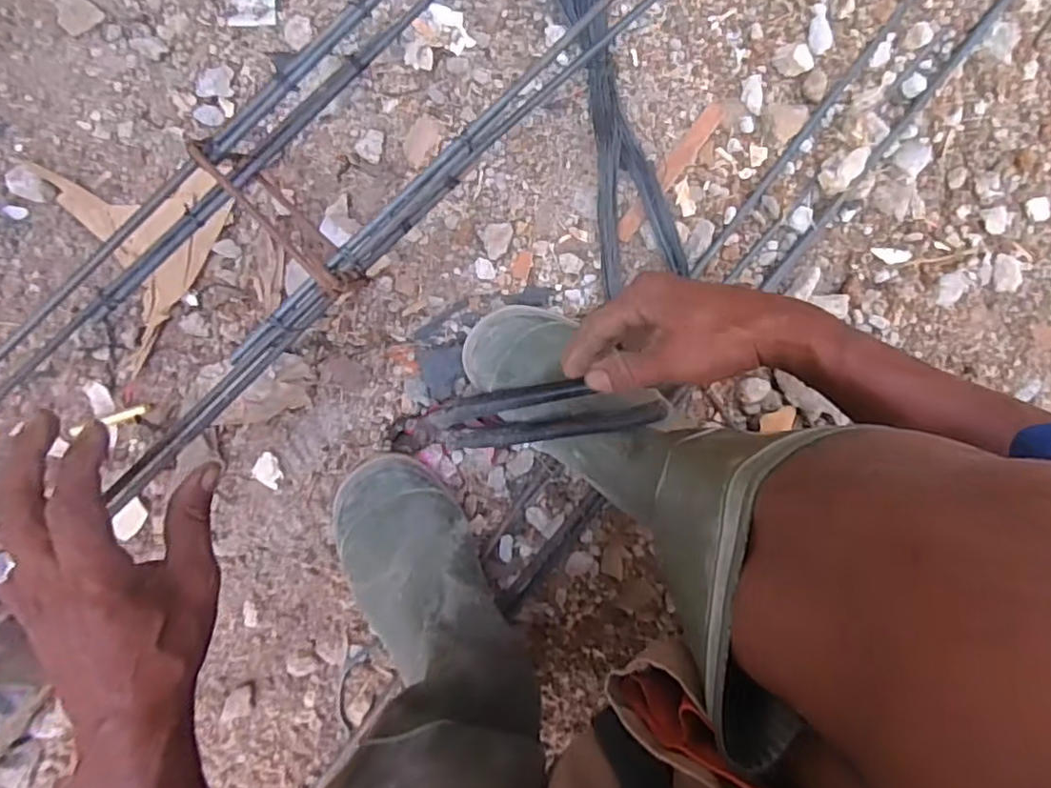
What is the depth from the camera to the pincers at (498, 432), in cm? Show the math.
Edge pixels: (389, 436), (661, 395)
Real size across the view ≈ 21.9 cm
Size in the image = sqrt((661 - 389)^2 + (436 - 395)^2) = 275 px
Focal length ≈ 620 px
Depth = focal length * real size / size in the image = 620 * 21.9 / 275 = 49.4 cm
